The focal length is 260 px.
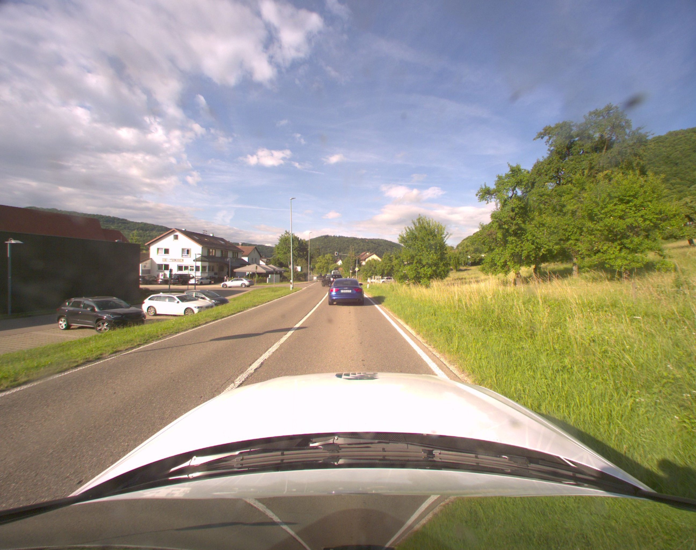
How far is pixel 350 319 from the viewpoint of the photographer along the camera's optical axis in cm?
879

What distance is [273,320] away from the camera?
8.88 m

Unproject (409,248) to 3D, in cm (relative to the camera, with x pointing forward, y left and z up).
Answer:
(2574, -557, 243)

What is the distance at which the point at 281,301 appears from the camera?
15363mm

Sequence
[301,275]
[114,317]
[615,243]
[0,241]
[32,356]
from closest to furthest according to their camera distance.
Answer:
[32,356] < [114,317] < [615,243] < [0,241] < [301,275]

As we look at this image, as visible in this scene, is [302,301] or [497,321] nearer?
[497,321]

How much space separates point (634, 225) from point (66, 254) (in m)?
38.0

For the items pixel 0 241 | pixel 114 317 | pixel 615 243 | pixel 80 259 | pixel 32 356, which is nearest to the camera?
pixel 32 356

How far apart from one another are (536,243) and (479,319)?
504 inches

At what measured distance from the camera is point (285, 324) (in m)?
8.13

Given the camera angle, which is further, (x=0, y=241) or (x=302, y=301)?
(x=0, y=241)

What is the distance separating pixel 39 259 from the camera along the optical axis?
1942 centimetres

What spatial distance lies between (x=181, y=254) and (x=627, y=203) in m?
59.0

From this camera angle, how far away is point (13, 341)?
1123 cm

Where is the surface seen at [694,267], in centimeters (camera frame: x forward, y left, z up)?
(1512, -1984, 35)

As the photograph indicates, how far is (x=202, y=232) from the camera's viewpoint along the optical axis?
62266 mm

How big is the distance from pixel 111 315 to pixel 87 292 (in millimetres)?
14424

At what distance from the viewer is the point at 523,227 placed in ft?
55.6

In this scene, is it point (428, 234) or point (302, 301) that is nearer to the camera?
point (302, 301)

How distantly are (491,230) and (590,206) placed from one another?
5.48 meters

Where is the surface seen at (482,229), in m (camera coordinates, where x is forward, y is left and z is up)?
(20.03, -9.96, 3.34)

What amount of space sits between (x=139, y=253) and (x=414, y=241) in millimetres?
27370

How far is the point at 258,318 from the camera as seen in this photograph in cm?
933
